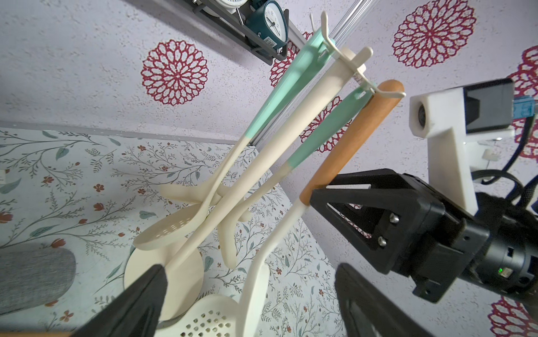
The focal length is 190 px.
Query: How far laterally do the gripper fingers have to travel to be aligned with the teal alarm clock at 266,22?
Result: 0.9 inches right
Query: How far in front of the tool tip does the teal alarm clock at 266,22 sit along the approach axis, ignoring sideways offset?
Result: approximately 15.5 inches
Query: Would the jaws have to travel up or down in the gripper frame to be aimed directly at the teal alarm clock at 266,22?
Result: up
